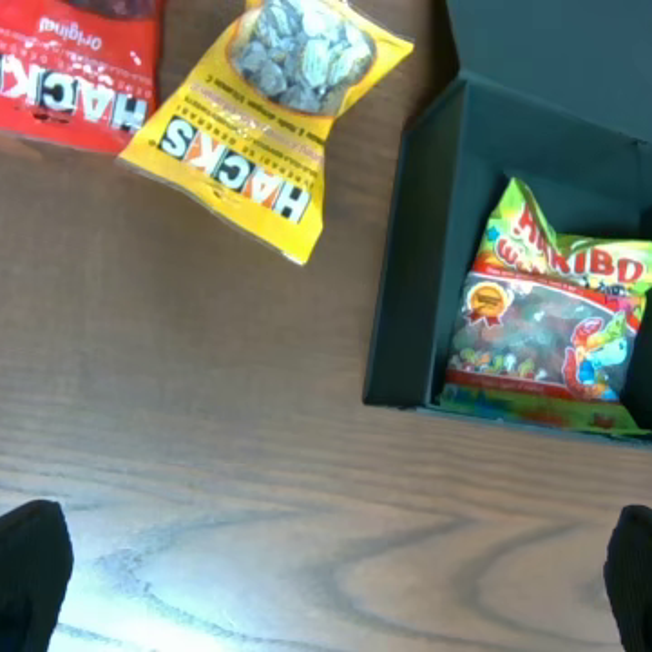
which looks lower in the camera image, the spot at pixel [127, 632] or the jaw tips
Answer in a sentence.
In the camera image, the spot at pixel [127, 632] appears lower than the jaw tips.
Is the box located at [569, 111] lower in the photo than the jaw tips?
No.
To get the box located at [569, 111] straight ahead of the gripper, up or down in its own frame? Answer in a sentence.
In the tool frame, pointing straight at the box located at [569, 111] requires the gripper to move up.
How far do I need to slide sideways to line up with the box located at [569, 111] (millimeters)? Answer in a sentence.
For the fingers to line up with the box located at [569, 111], the hand should shift 134 mm to the right.
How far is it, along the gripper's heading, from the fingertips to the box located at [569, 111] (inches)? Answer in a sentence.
In the pointing direction, the distance still to close between the jaws and the box located at [569, 111] is 11.1 in.
